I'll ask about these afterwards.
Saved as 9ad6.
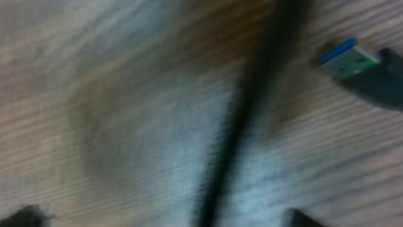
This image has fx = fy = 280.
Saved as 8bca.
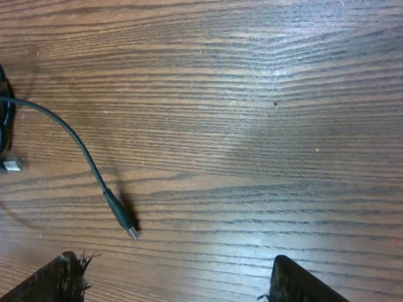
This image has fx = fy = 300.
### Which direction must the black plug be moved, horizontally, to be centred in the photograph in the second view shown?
right

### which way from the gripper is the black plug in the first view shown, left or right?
right

